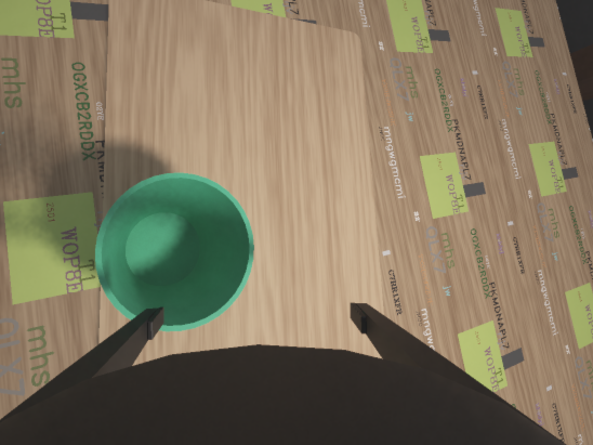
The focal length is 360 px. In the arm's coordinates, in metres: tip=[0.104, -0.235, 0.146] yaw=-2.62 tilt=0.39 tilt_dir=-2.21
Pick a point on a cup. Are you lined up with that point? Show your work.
Cup: pixel (174, 250)
Where the gripper would land: (221, 295)
Error right in the picture: about -0.018 m
Error up in the picture: about 0.027 m
Picture right, in the arm's axes = (cos(yaw), sin(yaw)) = (cos(-2.62), sin(-2.62)) = (-0.867, -0.498)
Picture up, in the arm's axes = (-sin(yaw), cos(yaw)) = (0.498, -0.867)
Move = error right * picture right + error up * picture up = -0.018 * (-0.867, -0.498) + 0.027 * (0.498, -0.867) = (0.029, -0.014) m
New position = tip + move = (0.104, -0.235) + (0.029, -0.014) = (0.133, -0.249) m
Distance to move = sqrt(0.029^2 + (-0.014)^2) = 0.032 m
Lined up (within 0.02 m)? 0.032 >= 0.02, so no
